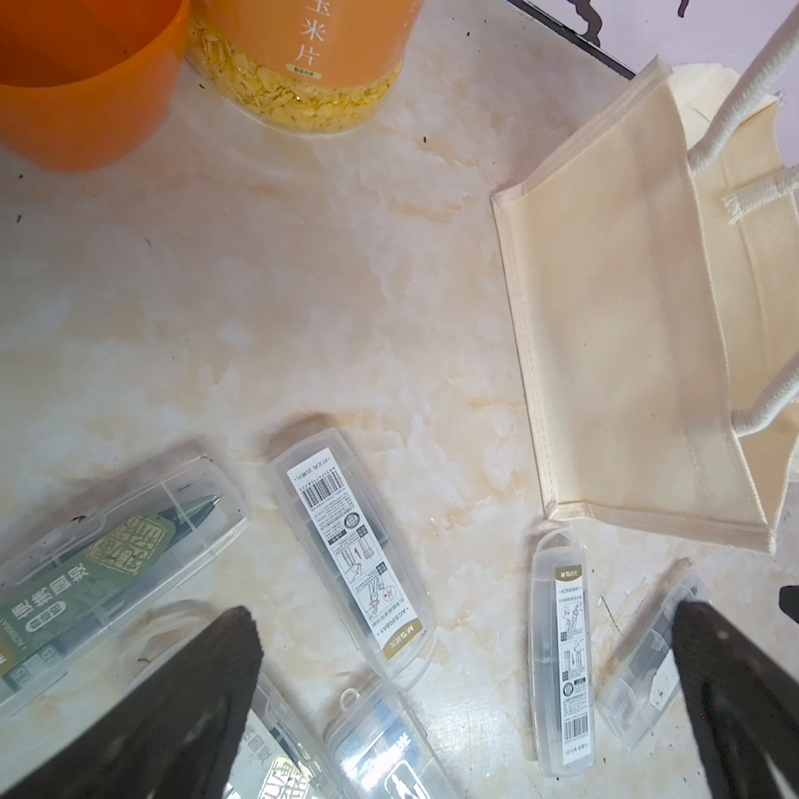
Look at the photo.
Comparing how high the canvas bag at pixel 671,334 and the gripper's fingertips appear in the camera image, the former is higher.
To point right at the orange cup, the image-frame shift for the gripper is up.
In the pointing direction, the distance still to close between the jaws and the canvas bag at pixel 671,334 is 0.154 m.
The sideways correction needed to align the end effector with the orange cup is 0.154 m left.
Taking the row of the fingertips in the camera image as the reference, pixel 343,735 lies below it.
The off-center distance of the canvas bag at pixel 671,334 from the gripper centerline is 0.109 m right.
